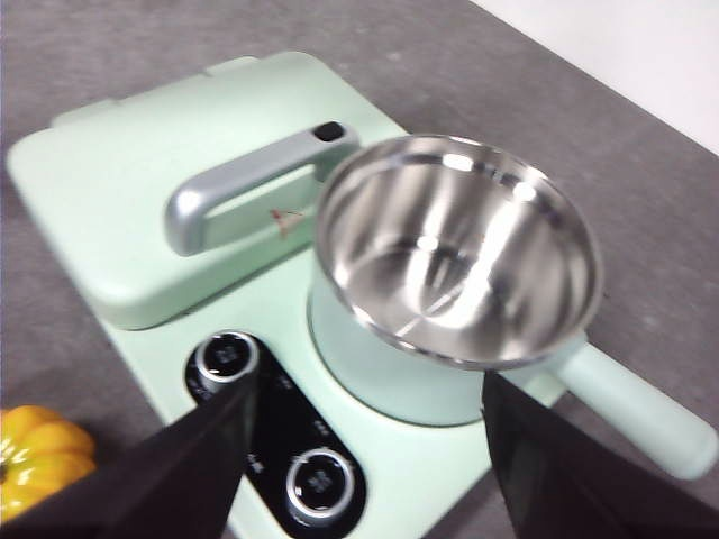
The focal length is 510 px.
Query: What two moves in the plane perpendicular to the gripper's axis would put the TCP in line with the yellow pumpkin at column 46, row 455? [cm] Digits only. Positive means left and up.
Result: 17.1, -11.7
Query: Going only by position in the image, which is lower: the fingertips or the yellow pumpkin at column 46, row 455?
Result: the yellow pumpkin at column 46, row 455
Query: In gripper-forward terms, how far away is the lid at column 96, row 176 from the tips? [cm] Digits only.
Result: 22.8
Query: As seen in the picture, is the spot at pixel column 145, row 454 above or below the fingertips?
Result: below
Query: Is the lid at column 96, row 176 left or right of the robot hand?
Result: left
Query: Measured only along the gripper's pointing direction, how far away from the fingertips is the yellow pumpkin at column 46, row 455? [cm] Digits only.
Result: 11.0
